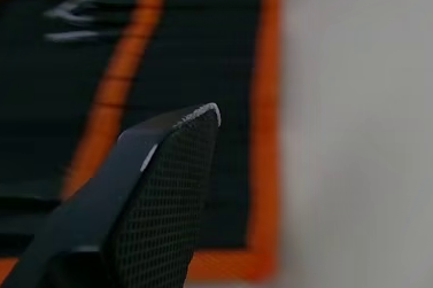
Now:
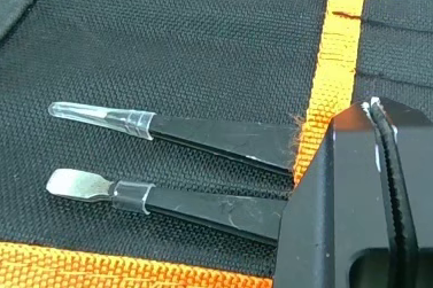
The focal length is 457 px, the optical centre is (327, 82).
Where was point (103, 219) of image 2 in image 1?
out of view
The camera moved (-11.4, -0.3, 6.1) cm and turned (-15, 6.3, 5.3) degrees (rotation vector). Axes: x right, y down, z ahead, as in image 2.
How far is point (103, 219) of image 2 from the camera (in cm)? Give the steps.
Match in image 1: out of view, so can't triangulate
Estimated depth ~ 9.9 cm
